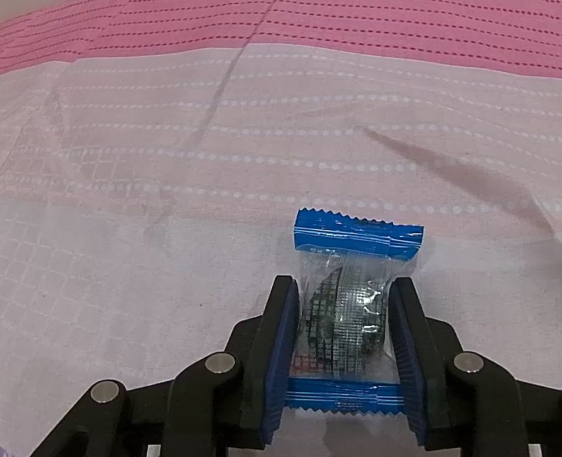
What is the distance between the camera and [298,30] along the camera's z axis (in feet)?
0.764

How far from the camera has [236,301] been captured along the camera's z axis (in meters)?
0.134

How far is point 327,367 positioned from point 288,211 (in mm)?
65

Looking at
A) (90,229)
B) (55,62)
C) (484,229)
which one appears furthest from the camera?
(55,62)

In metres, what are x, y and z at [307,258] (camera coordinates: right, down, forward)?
(0.008, 0.009, 0.121)

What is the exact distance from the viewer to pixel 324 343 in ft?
0.347

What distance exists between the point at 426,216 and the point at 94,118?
18.9 cm

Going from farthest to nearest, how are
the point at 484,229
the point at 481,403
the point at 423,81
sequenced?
the point at 423,81 → the point at 484,229 → the point at 481,403

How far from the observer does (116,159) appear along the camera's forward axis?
181mm

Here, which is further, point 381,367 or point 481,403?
point 381,367

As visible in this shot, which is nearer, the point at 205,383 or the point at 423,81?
the point at 205,383

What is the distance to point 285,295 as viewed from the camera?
0.352 feet

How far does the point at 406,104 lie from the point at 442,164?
4.2 cm

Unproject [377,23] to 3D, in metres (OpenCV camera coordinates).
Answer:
(0.062, -0.138, 0.231)

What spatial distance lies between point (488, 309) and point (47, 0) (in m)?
0.528

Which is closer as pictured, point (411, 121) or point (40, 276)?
point (40, 276)

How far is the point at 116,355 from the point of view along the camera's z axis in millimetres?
126

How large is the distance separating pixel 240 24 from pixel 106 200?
162 millimetres

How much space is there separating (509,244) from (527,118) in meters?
0.084

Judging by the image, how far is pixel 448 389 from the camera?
0.072m

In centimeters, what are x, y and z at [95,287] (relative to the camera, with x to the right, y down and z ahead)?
(-7.5, 2.5, 14.2)

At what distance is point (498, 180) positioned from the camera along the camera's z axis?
14.7 cm

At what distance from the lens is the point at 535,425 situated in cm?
5.9
